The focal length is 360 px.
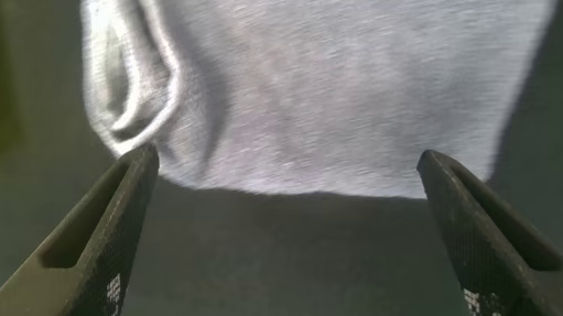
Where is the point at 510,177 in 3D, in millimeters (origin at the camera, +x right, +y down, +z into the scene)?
(121, 11, 194)

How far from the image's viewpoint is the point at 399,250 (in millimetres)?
207

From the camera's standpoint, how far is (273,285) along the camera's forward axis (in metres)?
0.21

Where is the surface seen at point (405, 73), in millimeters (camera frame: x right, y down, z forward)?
(43, -30, 129)

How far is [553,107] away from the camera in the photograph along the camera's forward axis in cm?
18.3

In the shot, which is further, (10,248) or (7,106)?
(10,248)

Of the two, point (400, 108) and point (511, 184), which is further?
point (511, 184)

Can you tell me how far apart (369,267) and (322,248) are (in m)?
0.03

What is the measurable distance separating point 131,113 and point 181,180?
0.03m

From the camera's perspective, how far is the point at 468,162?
0.14 m

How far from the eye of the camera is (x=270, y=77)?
0.427 ft

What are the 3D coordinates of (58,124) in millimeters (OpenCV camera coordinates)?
(-114, -17, 177)

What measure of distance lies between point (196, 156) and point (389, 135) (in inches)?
2.83

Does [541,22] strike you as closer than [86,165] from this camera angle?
Yes

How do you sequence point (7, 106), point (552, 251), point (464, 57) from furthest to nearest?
point (7, 106) → point (464, 57) → point (552, 251)

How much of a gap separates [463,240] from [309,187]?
0.06 m

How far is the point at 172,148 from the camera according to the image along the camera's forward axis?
0.13 m

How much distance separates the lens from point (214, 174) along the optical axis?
0.14m

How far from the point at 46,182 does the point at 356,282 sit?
0.608ft

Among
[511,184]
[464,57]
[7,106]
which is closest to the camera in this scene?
[464,57]

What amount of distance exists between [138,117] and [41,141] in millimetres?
96

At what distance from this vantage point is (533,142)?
0.19 metres

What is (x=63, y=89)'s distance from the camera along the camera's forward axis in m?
0.17
